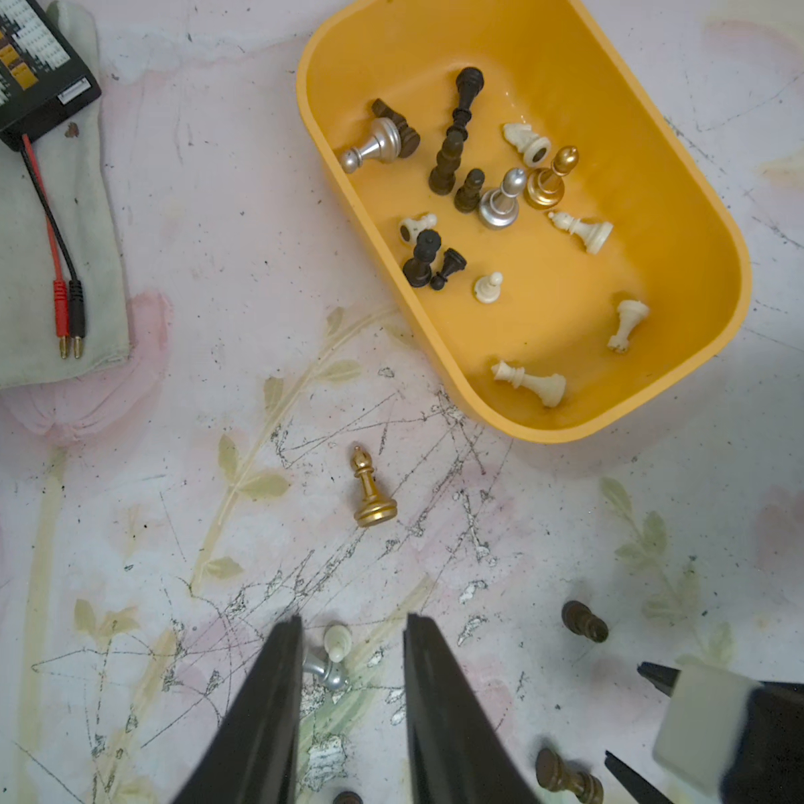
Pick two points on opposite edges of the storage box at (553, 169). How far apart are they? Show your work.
Physical size ≈ 16.7 cm
Edge pixels: (383, 274), (655, 108)
Apparent size = √((655 − 383)² + (274 − 108)²) = 319 px
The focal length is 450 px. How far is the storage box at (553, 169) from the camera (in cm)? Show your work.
Depth = focal length × physical size / apparent size = 450 × 16.7 / 319 = 23.6 cm
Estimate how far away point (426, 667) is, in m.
0.08
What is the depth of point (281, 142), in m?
0.30
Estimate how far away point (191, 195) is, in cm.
29.6
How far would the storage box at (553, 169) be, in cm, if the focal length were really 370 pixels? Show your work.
Depth = focal length × physical size / apparent size = 370 × 16.7 / 319 = 19.4 cm
